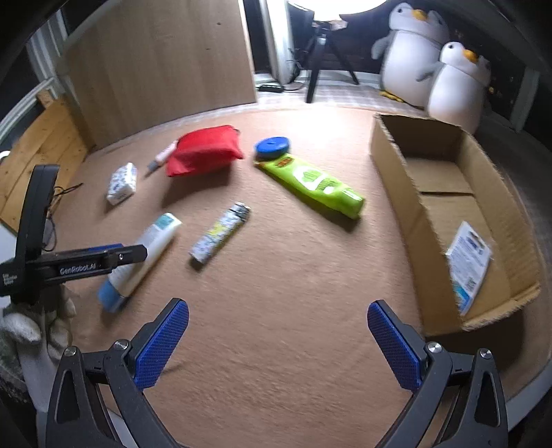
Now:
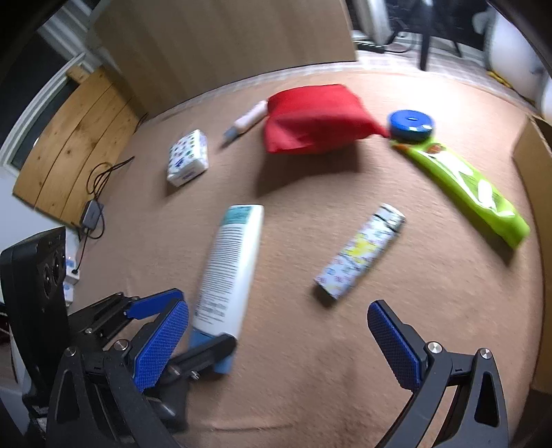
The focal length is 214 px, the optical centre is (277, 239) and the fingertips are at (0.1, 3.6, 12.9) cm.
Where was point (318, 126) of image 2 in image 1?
[199, 157]
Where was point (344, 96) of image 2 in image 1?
[222, 134]
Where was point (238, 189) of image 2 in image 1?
[152, 204]
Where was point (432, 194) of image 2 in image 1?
[277, 192]
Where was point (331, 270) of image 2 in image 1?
[197, 244]
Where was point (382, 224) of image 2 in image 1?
[232, 214]
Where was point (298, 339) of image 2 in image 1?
[180, 294]
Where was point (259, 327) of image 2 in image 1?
[157, 290]
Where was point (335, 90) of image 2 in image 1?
[217, 131]
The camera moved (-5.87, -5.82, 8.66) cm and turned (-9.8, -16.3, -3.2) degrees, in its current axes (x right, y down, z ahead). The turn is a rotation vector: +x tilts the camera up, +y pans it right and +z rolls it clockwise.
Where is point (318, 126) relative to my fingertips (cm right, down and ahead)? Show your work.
Match in image 1: (199, 157)
Lens distortion: too large to triangulate
Estimated depth ≈ 15.8 cm
Right of the camera ≈ 3.5 cm
Down from the camera ≈ -9.4 cm
From the fingertips = (right, down, depth) − fingertips = (3.5, -9.4, 15.8) − (0.1, 3.6, 12.9) = (3.4, -13.0, 2.9) cm
Between the fingers? no
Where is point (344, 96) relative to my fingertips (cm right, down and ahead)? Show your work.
Match in image 1: (222, 134)
Lens distortion: too large to triangulate
Estimated depth ≈ 16.9 cm
Right of the camera ≈ 6.7 cm
Down from the camera ≈ -14.2 cm
From the fingertips = (right, down, depth) − fingertips = (6.7, -14.2, 16.9) − (0.1, 3.6, 12.9) = (6.6, -17.8, 4.0) cm
Between the fingers? no
